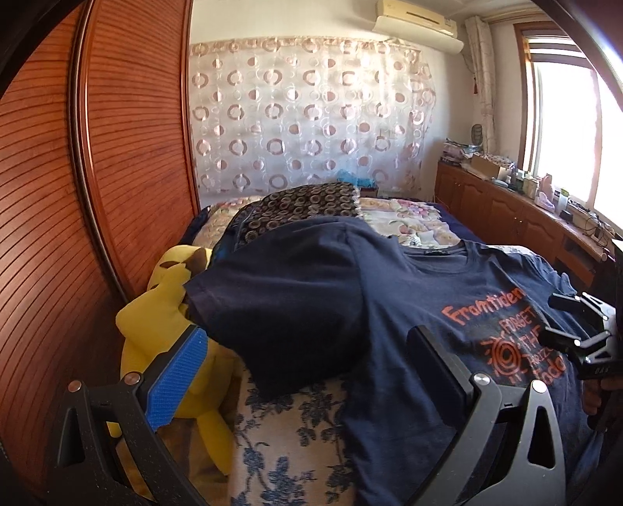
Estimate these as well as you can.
From the lens, pixel (427, 182) is about 1.97 m away.
Straight-line distance, pixel (196, 199) to pixel (273, 401): 1.15 m.
The straight-line distance between pixel (427, 182) and pixel (246, 137) is 1.67 m.
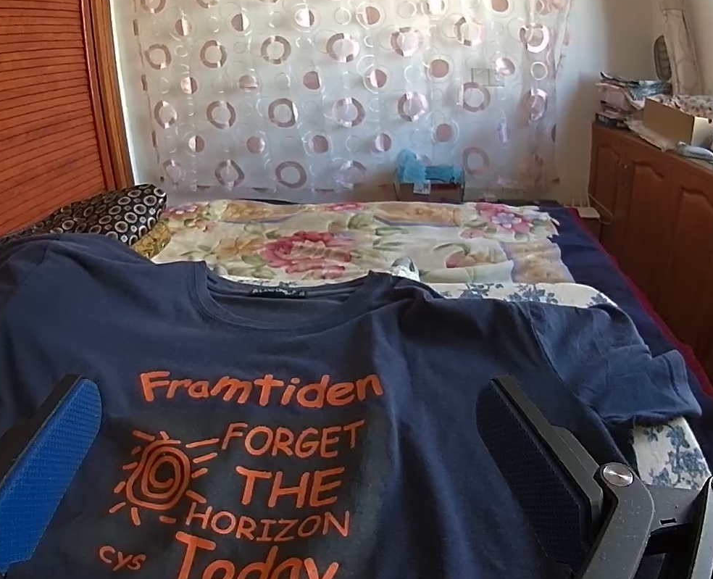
From the lens, pixel (283, 74) is about 1.97 m away.
Straight-line distance, pixel (283, 74) to pixel (436, 180): 0.86 m.
The straight-line distance between pixel (442, 263) and pixel (548, 493) is 1.05 m.
